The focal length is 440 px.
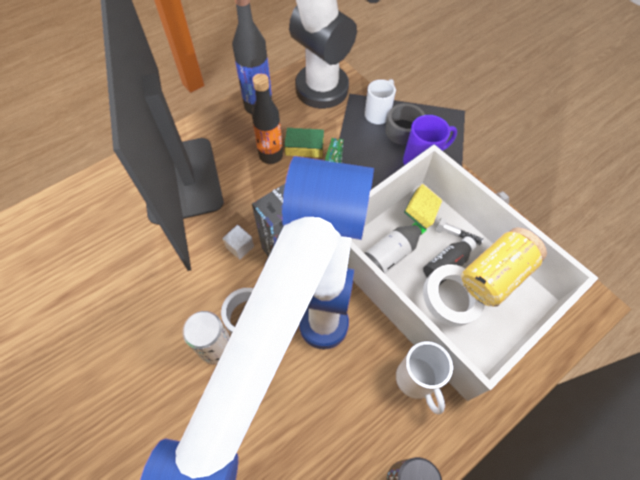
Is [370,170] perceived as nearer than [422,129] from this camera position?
Yes

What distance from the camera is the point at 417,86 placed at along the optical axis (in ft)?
7.32

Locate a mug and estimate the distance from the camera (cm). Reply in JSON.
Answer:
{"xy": [428, 133], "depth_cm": 103.4}

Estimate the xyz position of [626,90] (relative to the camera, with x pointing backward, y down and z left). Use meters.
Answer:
(-2.230, -0.756, -1.549)

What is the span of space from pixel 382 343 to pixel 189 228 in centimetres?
48.2

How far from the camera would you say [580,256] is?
5.834ft

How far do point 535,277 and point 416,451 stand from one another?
427 millimetres

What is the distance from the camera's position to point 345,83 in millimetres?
1143

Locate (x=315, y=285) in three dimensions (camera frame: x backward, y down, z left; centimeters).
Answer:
(-43.7, 4.5, 0.4)

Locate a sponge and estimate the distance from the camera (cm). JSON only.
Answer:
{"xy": [304, 142], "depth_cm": 104.7}

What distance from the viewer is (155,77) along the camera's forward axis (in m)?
0.80

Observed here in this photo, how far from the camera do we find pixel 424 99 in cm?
218.7

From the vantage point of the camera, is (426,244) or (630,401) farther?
(426,244)

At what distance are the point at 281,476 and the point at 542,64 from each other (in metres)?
2.39

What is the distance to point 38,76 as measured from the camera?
223.9 centimetres

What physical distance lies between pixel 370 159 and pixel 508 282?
45.6 centimetres

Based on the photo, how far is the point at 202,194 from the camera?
100.4cm

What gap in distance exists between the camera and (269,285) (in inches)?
16.65
